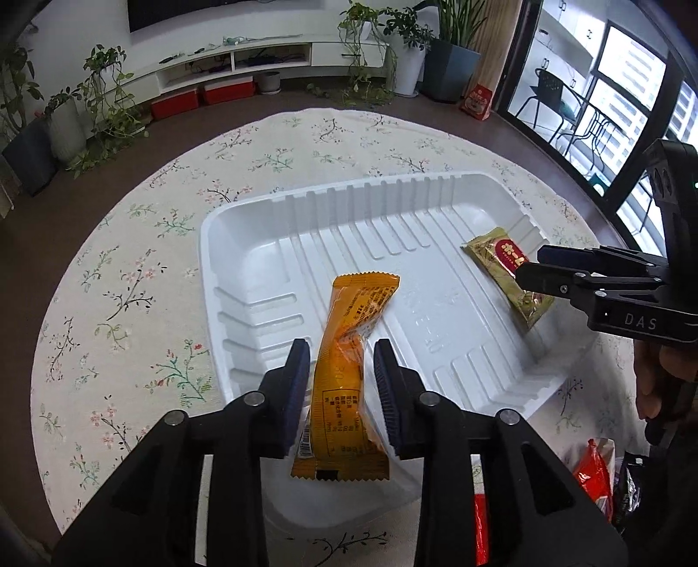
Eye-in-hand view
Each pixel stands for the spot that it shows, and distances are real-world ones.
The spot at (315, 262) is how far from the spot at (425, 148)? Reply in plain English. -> About 9 inches apart.
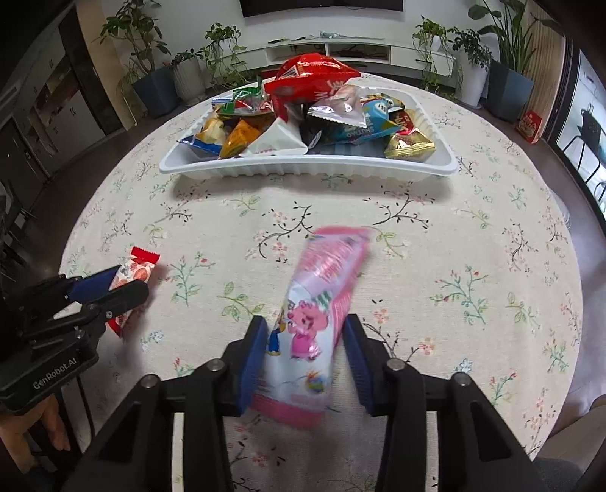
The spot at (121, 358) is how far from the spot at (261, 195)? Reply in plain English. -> About 7 inches apart.
